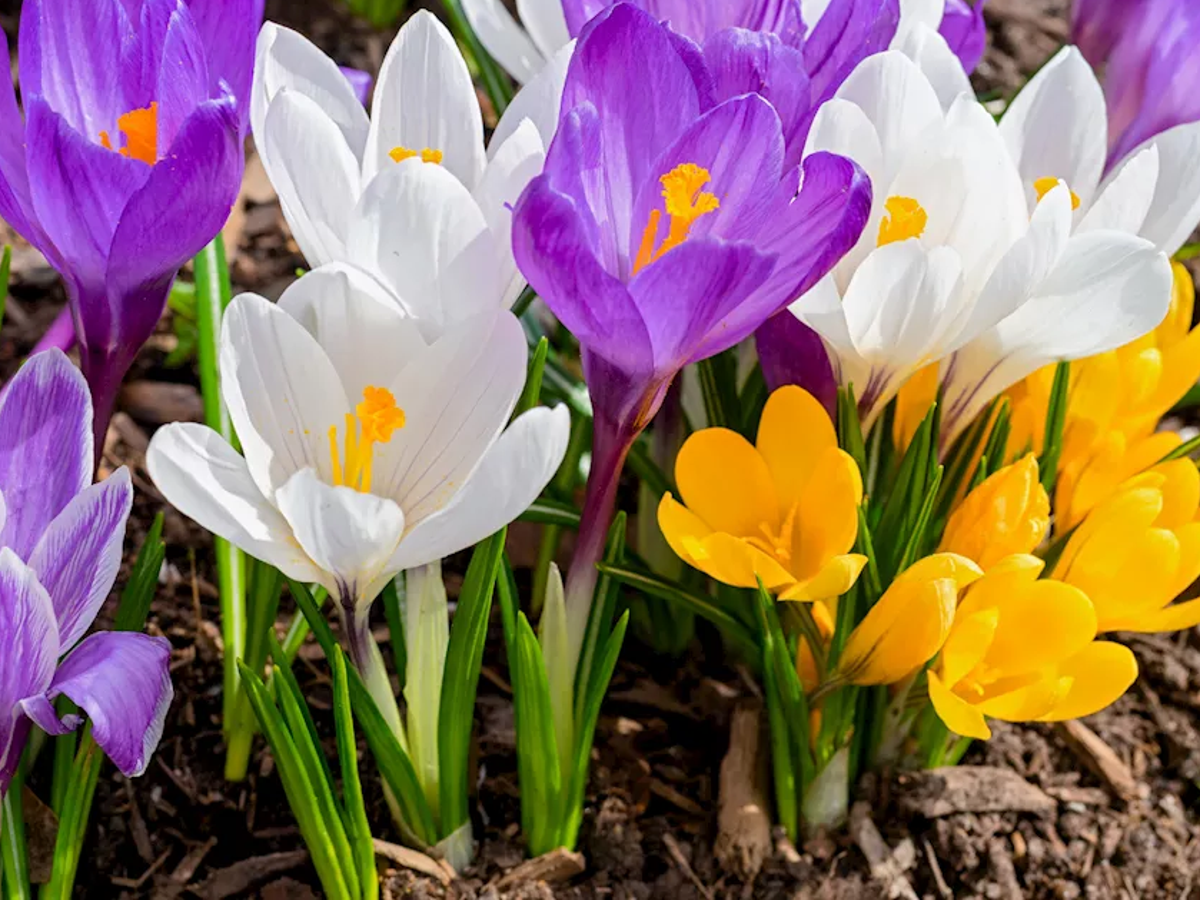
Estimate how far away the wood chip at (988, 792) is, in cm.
101.3
